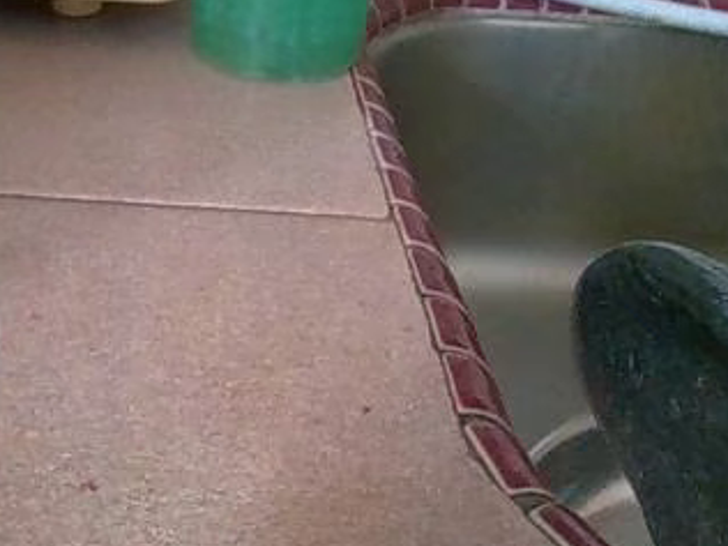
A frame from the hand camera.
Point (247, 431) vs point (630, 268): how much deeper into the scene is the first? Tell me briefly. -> About 0.083 meters.
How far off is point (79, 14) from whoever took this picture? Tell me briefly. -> Estimated at 0.310 meters.
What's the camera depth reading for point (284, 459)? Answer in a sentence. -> I'd say 0.178 meters.
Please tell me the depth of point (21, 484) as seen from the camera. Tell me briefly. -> About 0.160 meters.
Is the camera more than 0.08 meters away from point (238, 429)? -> Yes.
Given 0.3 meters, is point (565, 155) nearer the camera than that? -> No.
